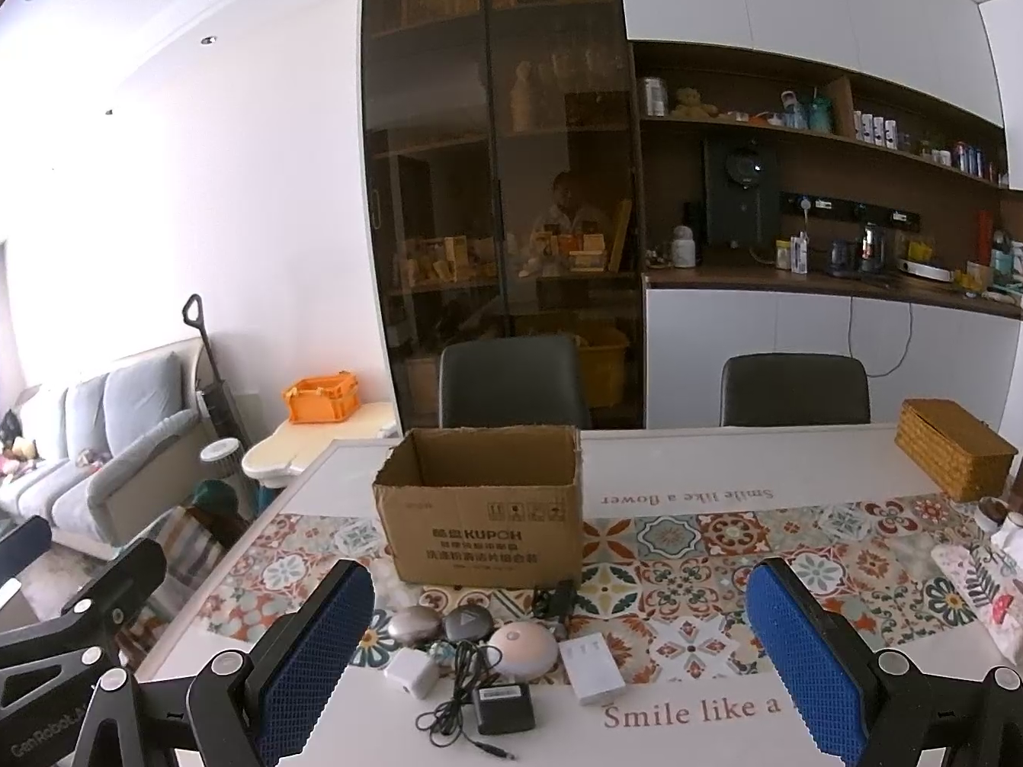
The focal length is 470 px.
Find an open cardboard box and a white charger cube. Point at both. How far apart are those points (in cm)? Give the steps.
Open cardboard box: pixel (482, 518), depth ≈ 49.4 cm
White charger cube: pixel (410, 672), depth ≈ 40.5 cm
Offset in the image plane ≈ 15.9 cm
Depth offset = 49.4 - 40.5 = 8.9 cm
Straight-line distance = √(offset in the image plane² + depth offset²) = √(15.9² + 8.9²) = 18.2 cm
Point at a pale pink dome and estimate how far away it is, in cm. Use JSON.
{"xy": [523, 645], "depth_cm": 43.2}
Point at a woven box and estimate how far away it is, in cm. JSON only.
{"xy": [954, 450], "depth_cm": 60.2}
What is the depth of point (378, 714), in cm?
38.3
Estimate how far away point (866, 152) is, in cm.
125.7
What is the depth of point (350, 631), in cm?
9.5
